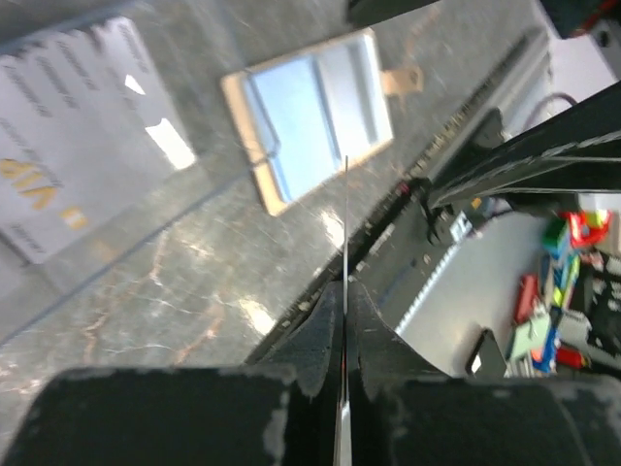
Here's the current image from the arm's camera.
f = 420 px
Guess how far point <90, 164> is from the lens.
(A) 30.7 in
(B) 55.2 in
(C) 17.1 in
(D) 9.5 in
D
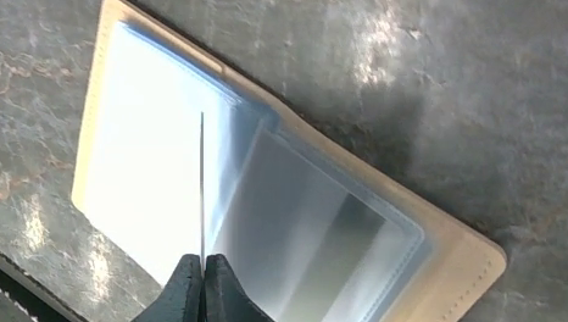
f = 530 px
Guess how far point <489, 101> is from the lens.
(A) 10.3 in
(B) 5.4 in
B
